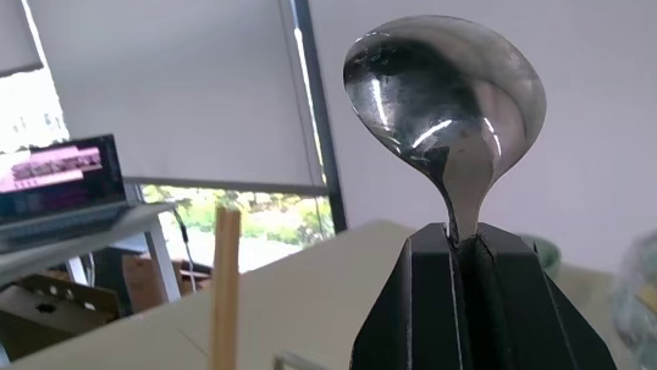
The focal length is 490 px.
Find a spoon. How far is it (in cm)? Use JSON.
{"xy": [446, 101], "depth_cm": 9.9}
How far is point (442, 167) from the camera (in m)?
0.098
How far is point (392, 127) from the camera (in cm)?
10.6
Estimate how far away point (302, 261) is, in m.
0.724
